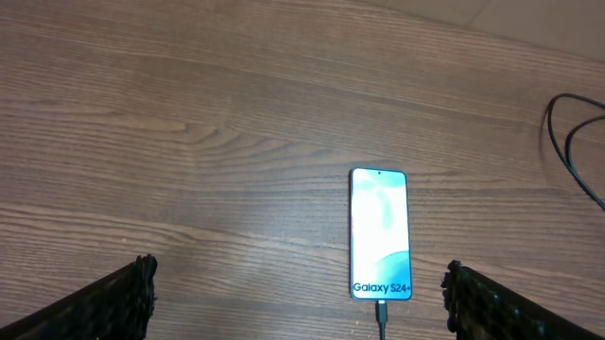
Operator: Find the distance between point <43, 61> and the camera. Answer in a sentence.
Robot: Seen from the camera, point <43, 61> lies at a depth of 36.6 cm.
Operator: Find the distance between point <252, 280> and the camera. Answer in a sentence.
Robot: Seen from the camera, point <252, 280> lies at a depth of 34.0 cm.
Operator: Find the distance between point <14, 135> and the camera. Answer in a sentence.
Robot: Seen from the camera, point <14, 135> lies at a depth of 33.8 cm.
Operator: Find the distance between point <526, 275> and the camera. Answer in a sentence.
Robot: Seen from the camera, point <526, 275> lies at a depth of 40.2 cm.
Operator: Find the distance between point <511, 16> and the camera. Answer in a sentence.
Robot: Seen from the camera, point <511, 16> lies at a depth of 47.8 cm.
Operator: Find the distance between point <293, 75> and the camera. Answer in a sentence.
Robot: Seen from the camera, point <293, 75> lies at a depth of 42.2 cm.
